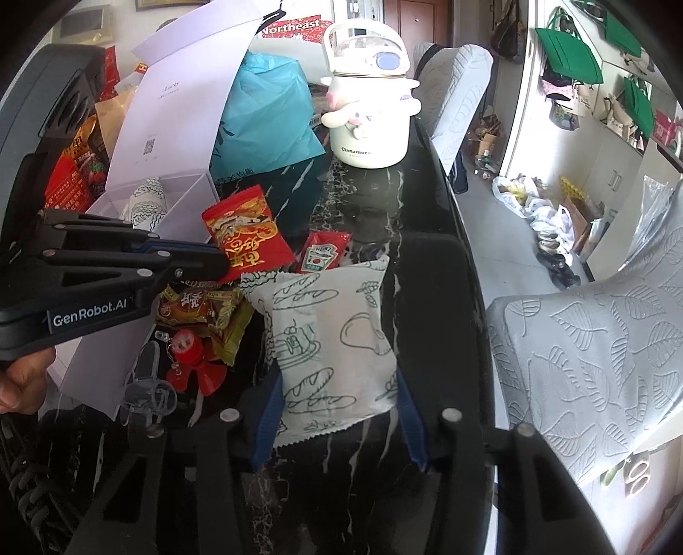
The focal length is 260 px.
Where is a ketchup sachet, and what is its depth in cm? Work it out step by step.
Location: (322, 252)
Endpoints: (302, 252), (345, 252)
Size in the image = 345 - 302 = 43 px
True size: about 3.5 cm
Depth = focal length * true size / size in the image = 260 * 3.5 / 43 = 21.2 cm
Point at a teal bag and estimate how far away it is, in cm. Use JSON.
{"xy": [265, 111], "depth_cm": 23.6}
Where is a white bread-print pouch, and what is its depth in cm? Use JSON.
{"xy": [333, 337], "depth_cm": 11.0}
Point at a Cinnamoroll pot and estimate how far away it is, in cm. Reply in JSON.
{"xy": [369, 107], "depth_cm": 21.2}
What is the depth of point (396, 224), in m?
0.23
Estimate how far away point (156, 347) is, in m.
0.14
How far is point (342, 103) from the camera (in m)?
0.22
